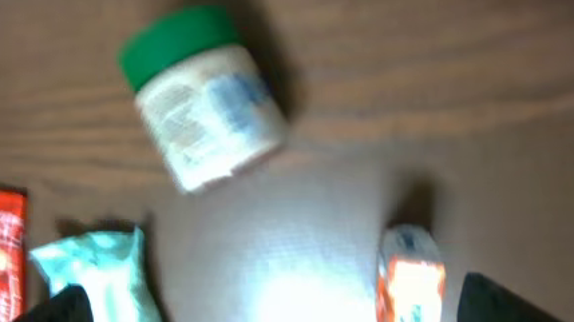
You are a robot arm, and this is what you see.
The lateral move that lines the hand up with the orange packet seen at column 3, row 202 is 191 mm to the left.
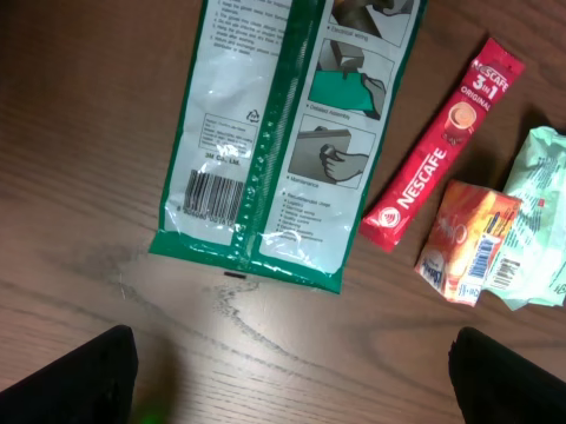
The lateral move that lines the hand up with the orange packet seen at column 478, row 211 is 114 mm to the right.
